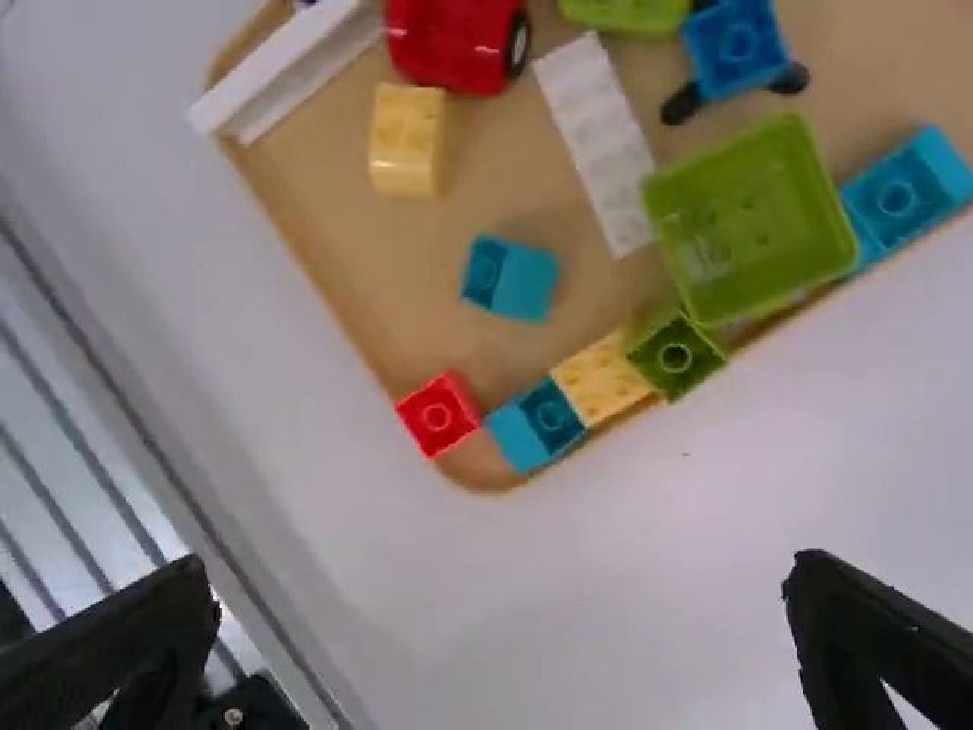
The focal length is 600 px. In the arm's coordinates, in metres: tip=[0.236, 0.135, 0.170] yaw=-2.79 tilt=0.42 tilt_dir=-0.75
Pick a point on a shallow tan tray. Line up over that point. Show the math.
Shallow tan tray: pixel (383, 259)
Going straight down, the gripper lands at: (579, 414)
Offset right in the picture ≈ -0.102 m
Offset up in the picture ≈ 0.074 m
Picture right, in the arm's axes = (cos(yaw), sin(yaw)) = (cos(-2.79), sin(-2.79)) = (-0.939, -0.344)
Picture up, in the arm's axes = (-sin(yaw), cos(yaw)) = (0.344, -0.939)
Move = offset right × picture right + offset up × picture up = -0.102 × (-0.939, -0.344) + 0.074 × (0.344, -0.939) = (0.121, -0.034) m
New position = tip + move = (0.236, 0.135) + (0.121, -0.034) = (0.357, 0.101) m
Distance to move = √(0.121² + (-0.034)²) = 0.126 m
Already lined up (within 0.02 m)? 0.126 ≥ 0.02, so no
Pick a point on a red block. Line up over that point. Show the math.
Red block: pixel (441, 414)
Going straight down, the gripper lands at: (579, 414)
Offset right in the picture ≈ -0.067 m
Offset up in the picture ≈ -0.002 m
Picture right, in the arm's axes = (cos(yaw), sin(yaw)) = (cos(-2.79), sin(-2.79)) = (-0.939, -0.344)
Picture up, in the arm's axes = (-sin(yaw), cos(yaw)) = (0.344, -0.939)
Move = offset right × picture right + offset up × picture up = -0.067 × (-0.939, -0.344) + (-0.002) × (0.344, -0.939) = (0.062, 0.025) m
New position = tip + move = (0.236, 0.135) + (0.062, 0.025) = (0.298, 0.160) m
Distance to move = √(0.062² + 0.025²) = 0.067 m
Already lined up (within 0.02 m)? 0.067 ≥ 0.02, so no
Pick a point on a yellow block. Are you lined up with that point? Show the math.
Yellow block: pixel (411, 113)
Going straight down, the gripper lands at: (579, 414)
Offset right in the picture ≈ -0.078 m
Offset up in the picture ≈ 0.137 m
Picture right, in the arm's axes = (cos(yaw), sin(yaw)) = (cos(-2.79), sin(-2.79)) = (-0.939, -0.344)
Picture up, in the arm's axes = (-sin(yaw), cos(yaw)) = (0.344, -0.939)
Move = offset right × picture right + offset up × picture up = -0.078 × (-0.939, -0.344) + 0.137 × (0.344, -0.939) = (0.120, -0.102) m
New position = tip + move = (0.236, 0.135) + (0.120, -0.102) = (0.356, 0.033) m
Distance to move = √(0.120² + (-0.102)²) = 0.157 m
Lined up (within 0.02 m)? 0.157 ≥ 0.02, so no
